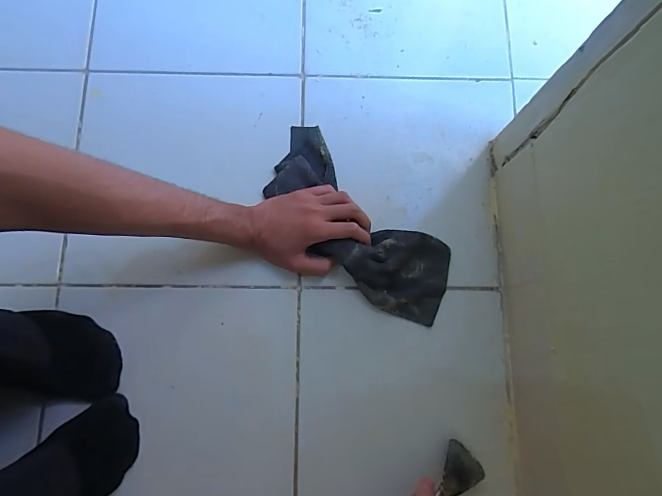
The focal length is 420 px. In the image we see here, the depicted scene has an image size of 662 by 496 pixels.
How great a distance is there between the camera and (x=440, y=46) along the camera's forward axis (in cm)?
59.4

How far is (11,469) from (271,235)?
0.324 metres

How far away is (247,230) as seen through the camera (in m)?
0.477

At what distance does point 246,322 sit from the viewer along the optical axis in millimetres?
519

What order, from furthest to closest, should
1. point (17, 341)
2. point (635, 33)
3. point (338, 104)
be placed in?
point (338, 104), point (17, 341), point (635, 33)

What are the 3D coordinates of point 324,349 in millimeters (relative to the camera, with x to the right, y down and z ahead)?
(-8, 126, 517)

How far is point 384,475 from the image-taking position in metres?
0.486

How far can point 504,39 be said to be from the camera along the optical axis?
23.51 inches

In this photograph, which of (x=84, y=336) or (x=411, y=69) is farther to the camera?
(x=411, y=69)

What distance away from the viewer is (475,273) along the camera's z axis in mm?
536

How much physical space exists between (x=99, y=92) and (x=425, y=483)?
0.649 meters

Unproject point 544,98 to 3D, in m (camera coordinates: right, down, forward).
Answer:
(0.224, -0.157, 0.437)

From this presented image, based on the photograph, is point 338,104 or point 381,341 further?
point 338,104

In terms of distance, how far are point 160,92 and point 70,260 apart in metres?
0.257

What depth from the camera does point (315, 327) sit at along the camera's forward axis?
0.520m

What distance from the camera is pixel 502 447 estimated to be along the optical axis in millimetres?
497

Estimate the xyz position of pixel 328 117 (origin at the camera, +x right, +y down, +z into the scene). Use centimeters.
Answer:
(-0.4, -17.8, 56.8)

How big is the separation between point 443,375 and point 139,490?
1.235 feet

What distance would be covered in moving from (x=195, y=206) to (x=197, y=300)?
14.9cm

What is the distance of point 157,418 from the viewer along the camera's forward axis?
49.1cm

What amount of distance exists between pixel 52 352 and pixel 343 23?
22.42 inches

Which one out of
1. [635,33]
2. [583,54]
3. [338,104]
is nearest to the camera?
[635,33]

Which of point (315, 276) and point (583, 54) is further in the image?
point (315, 276)
